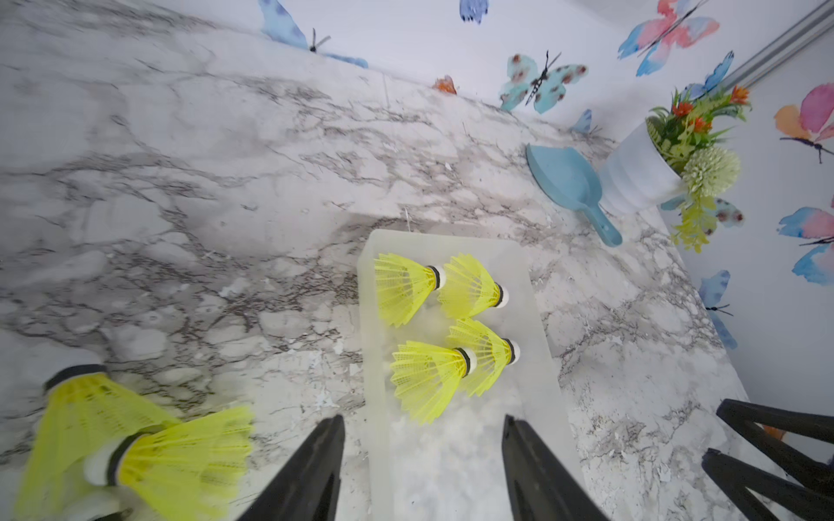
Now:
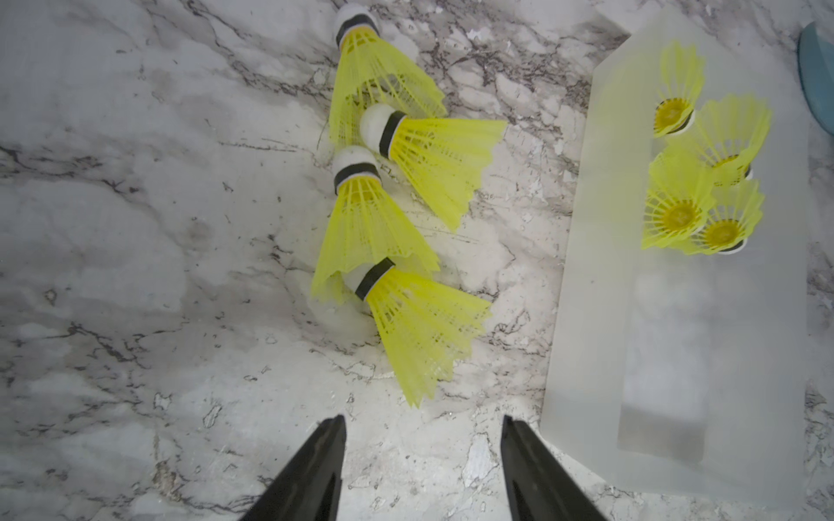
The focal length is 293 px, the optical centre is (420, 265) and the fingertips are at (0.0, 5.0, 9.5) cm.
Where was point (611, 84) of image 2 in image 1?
[365, 282]
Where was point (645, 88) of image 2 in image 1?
[376, 298]
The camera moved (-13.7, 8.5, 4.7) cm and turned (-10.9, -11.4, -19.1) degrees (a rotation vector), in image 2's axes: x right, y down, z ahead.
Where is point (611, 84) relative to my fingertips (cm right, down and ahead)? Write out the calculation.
Same point in image 1: (365, 282)
Lens distortion: small
With the camera's turn undone = (365, 282) rotated by (10.9, 11.4, 19.1) degrees = (429, 218)
Parallax in x = 429 - 611 = -182 px
Pixels from centre = 429 - 420 = 9 px
Depth = (focal length · move right - pixels from centre · move ahead) / parallax = (293 · (-13.7) - 9 · 4.7) / (-182) = (-4014.1 - 42.3) / (-182) = -4056.4 / (-182) = 22.3 cm
Right of the camera ≈ 14.5 cm
Down from the camera ≈ -12.9 cm
From the fingertips = (right, down, depth) - fingertips = (14.5, -12.9, 22.3) - (0.0, 5.0, 9.5) = (14.5, -17.9, 12.8) cm
Would closing now pinch that exact spot? no
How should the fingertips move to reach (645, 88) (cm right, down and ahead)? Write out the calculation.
Same point in image 1: (376, 298)
Lens distortion: small
With the camera's turn undone = (376, 298) rotated by (10.9, 11.4, 19.1) degrees = (435, 236)
Parallax in x = 435 - 645 = -210 px
Pixels from centre = 435 - 420 = 15 px
Depth = (focal length · move right - pixels from centre · move ahead) / parallax = (293 · (-13.7) - 15 · 4.7) / (-210) = (-4014.1 - 70.5) / (-210) = -4084.6 / (-210) = 19.5 cm
Right of the camera ≈ 15.0 cm
Down from the camera ≈ -11.1 cm
From the fingertips = (right, down, depth) - fingertips = (15.0, -11.1, 19.5) - (0.0, 5.0, 9.5) = (15.0, -16.1, 10.0) cm
Would closing now pinch that exact spot? no
